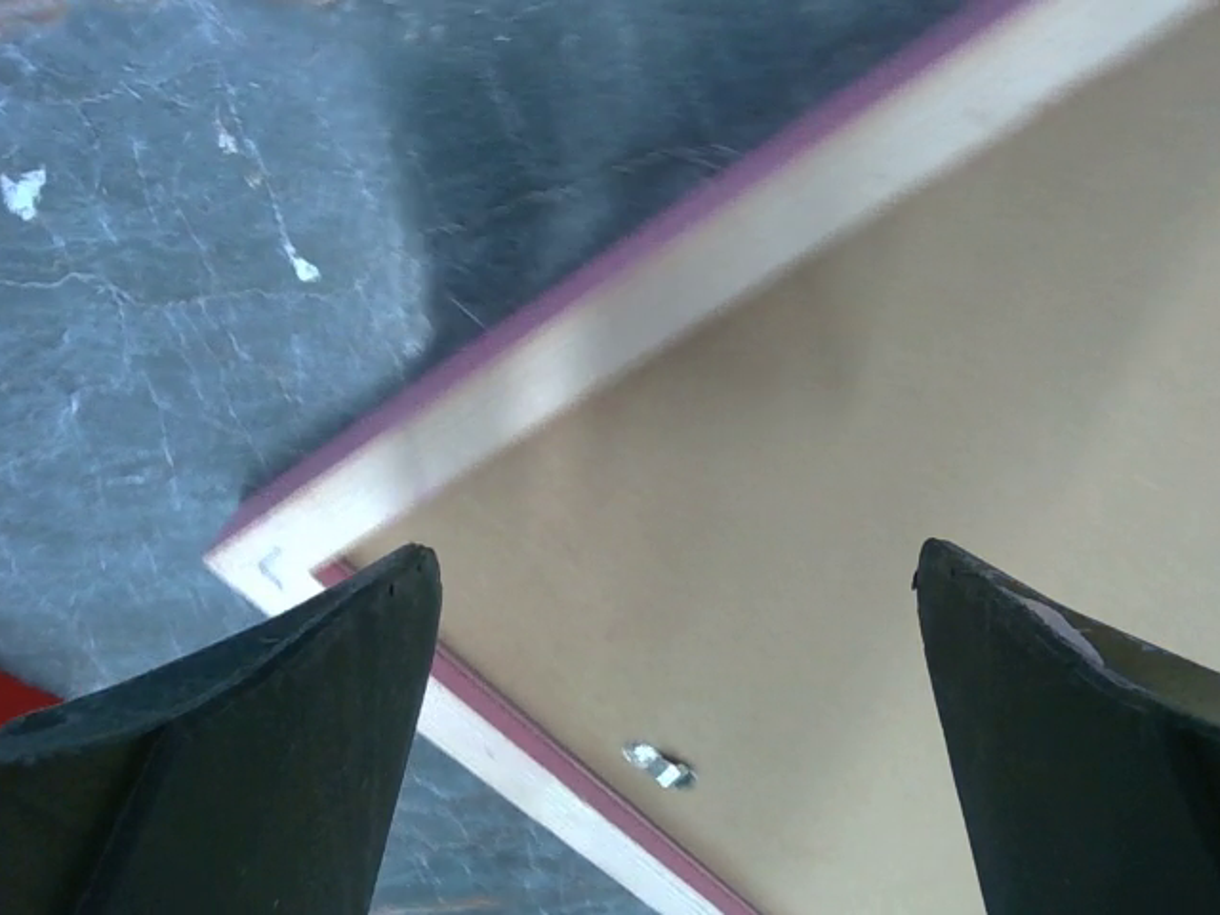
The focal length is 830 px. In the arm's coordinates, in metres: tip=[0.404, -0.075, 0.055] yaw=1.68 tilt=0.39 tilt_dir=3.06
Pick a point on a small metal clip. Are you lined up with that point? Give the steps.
Small metal clip: at (656, 767)
Going straight down, the gripper lands at: (662, 454)
Gap right in the picture ≈ -0.004 m
Gap up in the picture ≈ -0.107 m
Picture right, in the arm's axes = (cos(yaw), sin(yaw)) = (cos(1.68), sin(1.68)) = (-0.109, 0.994)
Picture up, in the arm's axes = (-sin(yaw), cos(yaw)) = (-0.994, -0.109)
Move = gap right · picture right + gap up · picture up = -0.004 · (-0.109, 0.994) + (-0.107) · (-0.994, -0.109) = (0.107, 0.008) m
New position = tip + move = (0.404, -0.075) + (0.107, 0.008) = (0.511, -0.067) m
Length of the move = √(0.107² + 0.008²) = 0.107 m
Lined up (within 0.02 m)? 0.107 ≥ 0.02, so no
